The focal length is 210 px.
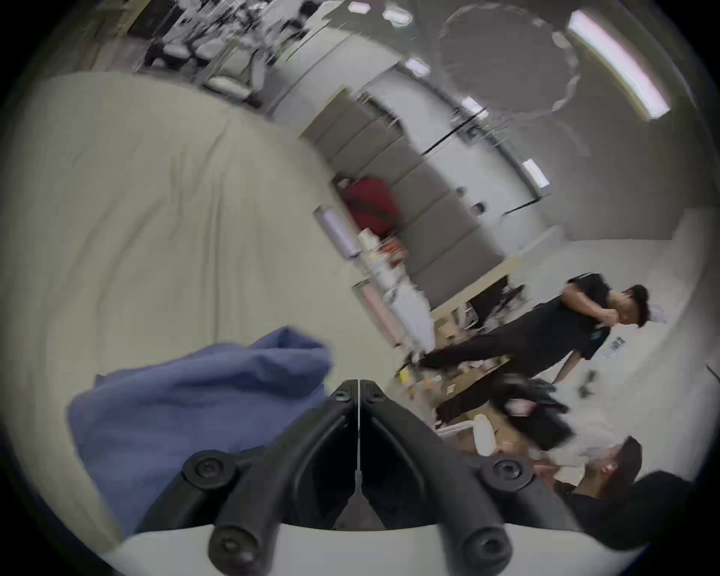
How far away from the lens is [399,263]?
74.4 centimetres

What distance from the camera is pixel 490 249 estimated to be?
0.655 metres

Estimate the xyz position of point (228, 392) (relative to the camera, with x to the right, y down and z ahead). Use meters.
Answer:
(-0.119, 0.094, 0.154)

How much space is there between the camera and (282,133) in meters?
0.773

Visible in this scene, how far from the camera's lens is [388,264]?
65.8cm

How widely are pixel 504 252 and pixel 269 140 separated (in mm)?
931

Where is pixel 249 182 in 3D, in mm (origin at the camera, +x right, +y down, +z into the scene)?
(-233, -224, 373)

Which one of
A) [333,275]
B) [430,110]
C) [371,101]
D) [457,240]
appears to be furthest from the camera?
[430,110]

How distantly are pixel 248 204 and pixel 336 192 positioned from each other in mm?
479

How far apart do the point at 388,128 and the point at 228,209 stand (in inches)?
31.17

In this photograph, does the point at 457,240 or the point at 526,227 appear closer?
the point at 457,240

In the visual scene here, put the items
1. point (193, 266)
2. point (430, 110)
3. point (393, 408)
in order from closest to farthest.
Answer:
point (393, 408)
point (193, 266)
point (430, 110)

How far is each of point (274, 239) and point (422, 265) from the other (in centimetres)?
56.3

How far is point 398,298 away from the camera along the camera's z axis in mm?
596

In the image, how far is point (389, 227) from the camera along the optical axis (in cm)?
69.8

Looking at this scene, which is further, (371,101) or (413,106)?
(413,106)

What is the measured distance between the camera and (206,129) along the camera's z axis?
0.339 metres

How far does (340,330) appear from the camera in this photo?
351 millimetres

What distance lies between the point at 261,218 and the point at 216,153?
0.208m

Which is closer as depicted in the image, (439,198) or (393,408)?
(393,408)

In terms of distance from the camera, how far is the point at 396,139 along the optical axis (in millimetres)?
730

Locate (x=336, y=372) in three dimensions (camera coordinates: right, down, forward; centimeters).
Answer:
(-3.4, 11.9, 28.8)

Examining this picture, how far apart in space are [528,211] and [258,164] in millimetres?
7241
